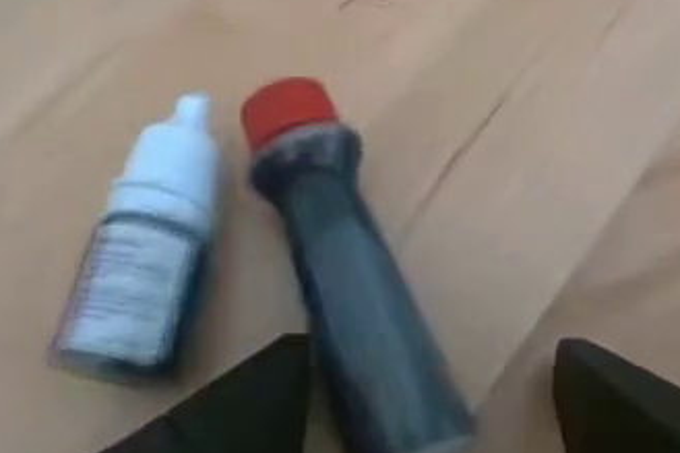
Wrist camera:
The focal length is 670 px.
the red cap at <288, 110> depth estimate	11 cm
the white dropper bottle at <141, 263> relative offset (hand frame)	left: 5 cm, up: 2 cm, back: 1 cm
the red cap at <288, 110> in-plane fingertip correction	left: 3 cm, up: 4 cm
